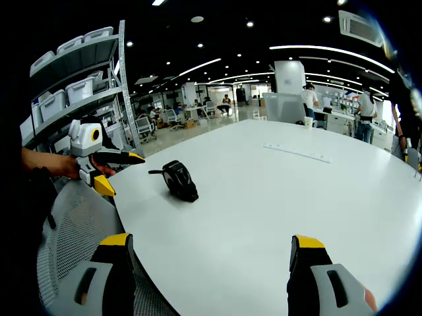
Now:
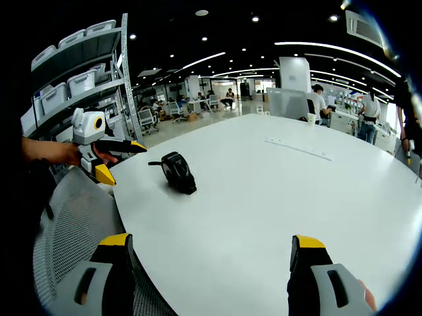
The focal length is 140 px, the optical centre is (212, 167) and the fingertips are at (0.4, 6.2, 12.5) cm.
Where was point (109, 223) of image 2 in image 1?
[111, 231]
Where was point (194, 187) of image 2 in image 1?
[196, 195]
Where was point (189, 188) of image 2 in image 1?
[191, 196]
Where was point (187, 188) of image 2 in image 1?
[189, 196]
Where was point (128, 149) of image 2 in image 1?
[127, 160]
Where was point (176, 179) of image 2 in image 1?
[177, 187]
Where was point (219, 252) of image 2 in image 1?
[220, 254]
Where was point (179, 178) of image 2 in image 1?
[181, 186]
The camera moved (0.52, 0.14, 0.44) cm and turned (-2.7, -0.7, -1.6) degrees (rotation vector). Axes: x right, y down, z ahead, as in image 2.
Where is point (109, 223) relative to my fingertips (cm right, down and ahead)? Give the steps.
Match in image 1: (111, 231)
Lens distortion: too large to triangulate
Depth ~ 23.3 cm
Right of the camera ~ -23.2 cm
Down from the camera ~ 12.5 cm
Offset = (right, down, depth) - fingertips = (-23.2, 12.5, 23.3) - (0.4, 6.2, 12.5) = (-23.6, 6.3, 10.8) cm
Is that point where the fingertips would close? no
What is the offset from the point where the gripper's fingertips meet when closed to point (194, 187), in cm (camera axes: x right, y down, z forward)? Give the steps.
Match in image 1: (196, 195)
Lens distortion: small
With the camera's turn undone = (196, 195) rotated by (2.7, 0.7, 1.6) degrees = (197, 188)
Shift in x = 197 - 194 = 3 px, too small to triangulate
Depth ~ 32.7 cm
Right of the camera = (x - centre x) * depth / focal length = (194 - 212) * 32.7 / 140 = -4.2 cm
Down from the camera = (y - centre y) * depth / focal length = (187 - 167) * 32.7 / 140 = 4.7 cm
Offset = (right, down, depth) - fingertips = (-4.2, 4.7, 32.7) - (0.4, 6.2, 12.5) = (-4.6, -1.5, 20.2) cm
Is that point where the fingertips would close? no
